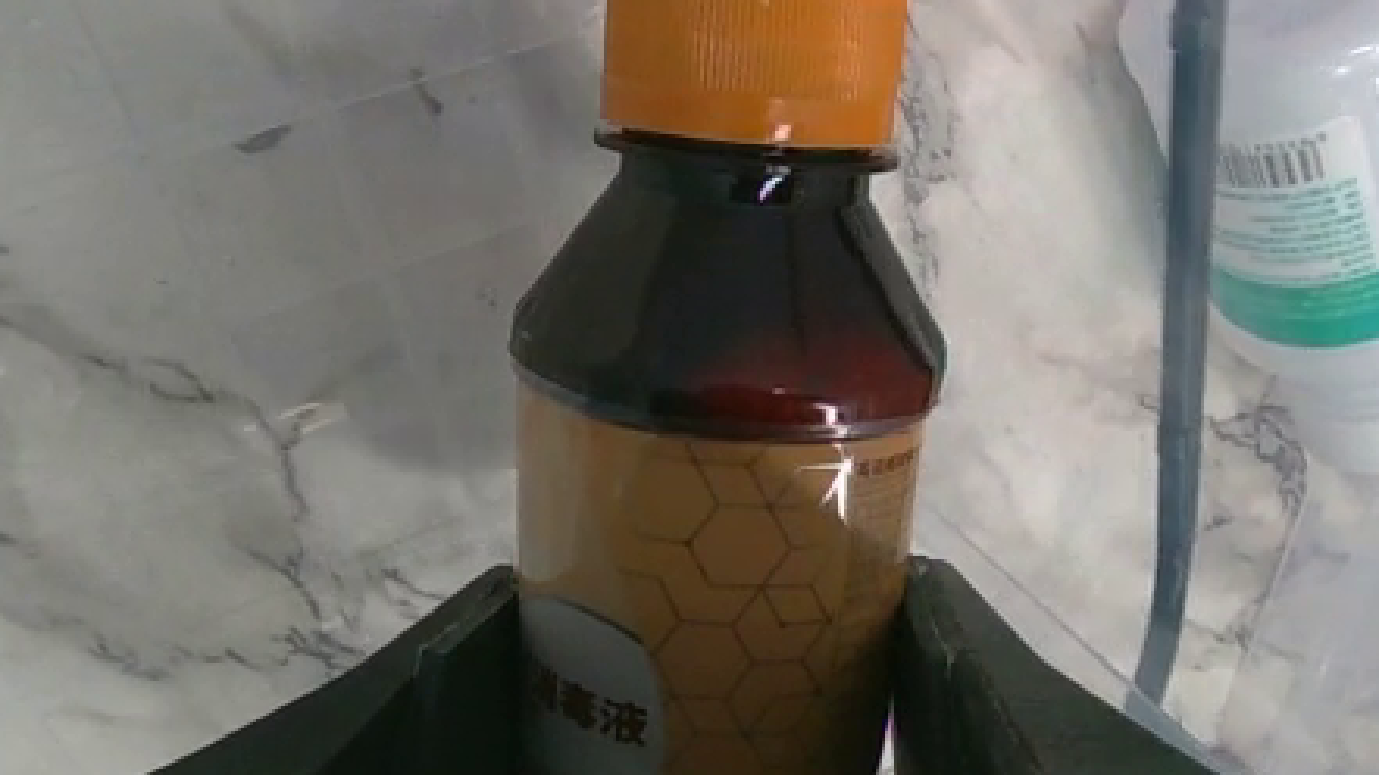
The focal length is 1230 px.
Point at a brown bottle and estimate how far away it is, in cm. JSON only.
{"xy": [727, 342], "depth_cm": 10.8}
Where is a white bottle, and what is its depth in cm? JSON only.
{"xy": [1352, 279], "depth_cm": 18.3}
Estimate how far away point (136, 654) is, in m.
0.169
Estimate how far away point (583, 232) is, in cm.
11.8
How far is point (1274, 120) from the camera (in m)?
0.165
